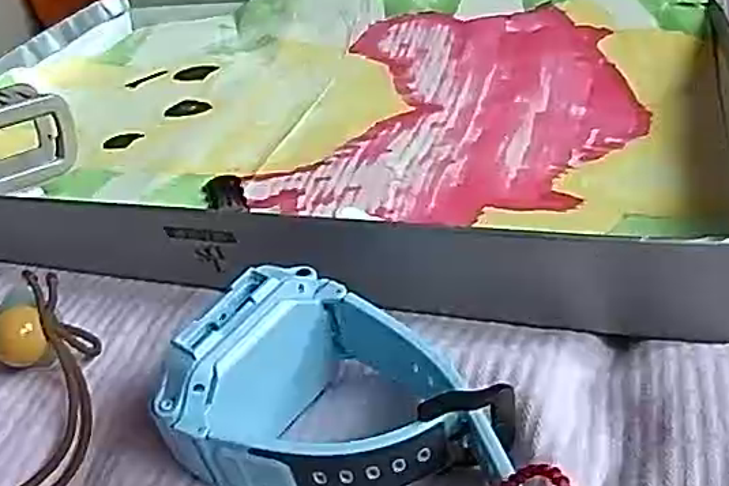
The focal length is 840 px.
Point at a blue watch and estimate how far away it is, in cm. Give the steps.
Pixel: (269, 346)
Edge pixels: (162, 372), (512, 402)
Size in the image = √((512 - 162)² + (402 - 372)²) = 351 px
Actual size ≈ 7.8 cm
Distance = focal length × actual size / size in the image = 840 × 7.8 / 351 = 18.7 cm
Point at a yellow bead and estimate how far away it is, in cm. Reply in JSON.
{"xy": [19, 334], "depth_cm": 22.6}
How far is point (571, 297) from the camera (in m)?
0.216
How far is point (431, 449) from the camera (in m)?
0.177
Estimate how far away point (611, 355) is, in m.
0.211
